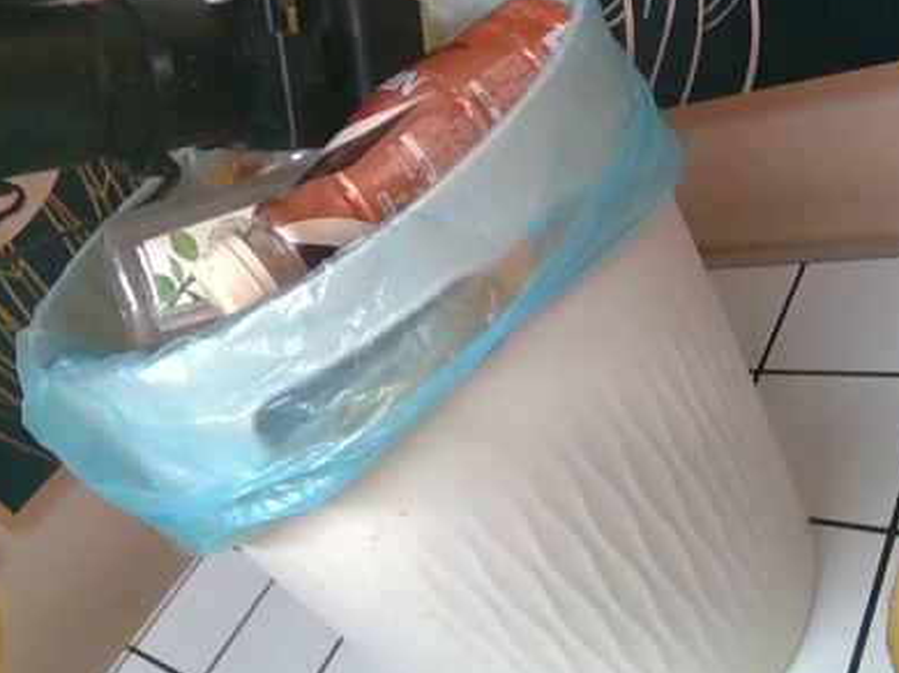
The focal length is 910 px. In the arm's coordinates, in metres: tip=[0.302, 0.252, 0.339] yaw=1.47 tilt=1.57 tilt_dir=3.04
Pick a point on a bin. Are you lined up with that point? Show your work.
Bin: at (602, 489)
Going straight down, the gripper lands: below the image
Gap right in the image ≈ -0.019 m
Gap up in the image ≈ 0.181 m
Image right, in the arm's axes = (cos(yaw), sin(yaw)) = (cos(1.47), sin(1.47)) = (0.101, 0.995)
Image up, in the arm's axes = (-sin(yaw), cos(yaw)) = (-0.995, 0.101)
Move = gap right · image right + gap up · image up = -0.019 · (0.101, 0.995) + 0.181 · (-0.995, 0.101) = (-0.182, -0.001) m
New position = tip + move = (0.302, 0.252) + (-0.182, -0.001) = (0.120, 0.251) m
Length of the move = √((-0.182)² + (-0.001)²) = 0.182 m
Lined up (within 0.02 m)? 0.182 ≥ 0.02, so no
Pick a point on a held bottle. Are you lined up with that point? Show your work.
Held bottle: at (441, 109)
Going straight down, the gripper lands: below the image
Gap right in the image ≈ -0.004 m
Gap up in the image ≈ 0.232 m
Image right, in the arm's axes = (cos(yaw), sin(yaw)) = (cos(1.47), sin(1.47)) = (0.101, 0.995)
Image up, in the arm's axes = (-sin(yaw), cos(yaw)) = (-0.995, 0.101)
Move = gap right · image right + gap up · image up = -0.004 · (0.101, 0.995) + 0.232 · (-0.995, 0.101) = (-0.231, 0.019) m
New position = tip + move = (0.302, 0.252) + (-0.231, 0.019) = (0.071, 0.271) m
Length of the move = √((-0.231)² + 0.019²) = 0.232 m
Lined up (within 0.02 m)? 0.232 ≥ 0.02, so no
